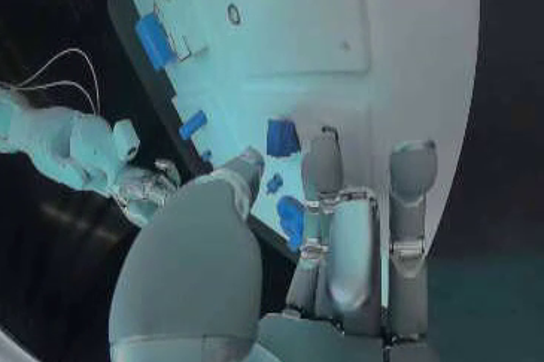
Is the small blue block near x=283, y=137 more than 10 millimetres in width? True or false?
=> True.
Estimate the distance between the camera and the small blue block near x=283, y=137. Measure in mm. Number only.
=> 147
